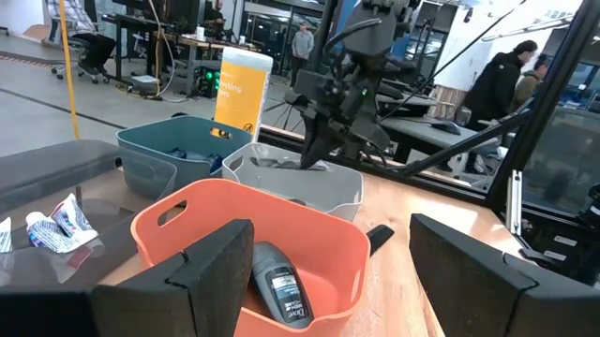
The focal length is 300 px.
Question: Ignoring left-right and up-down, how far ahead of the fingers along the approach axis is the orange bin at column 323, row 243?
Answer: Looks like 202 millimeters.

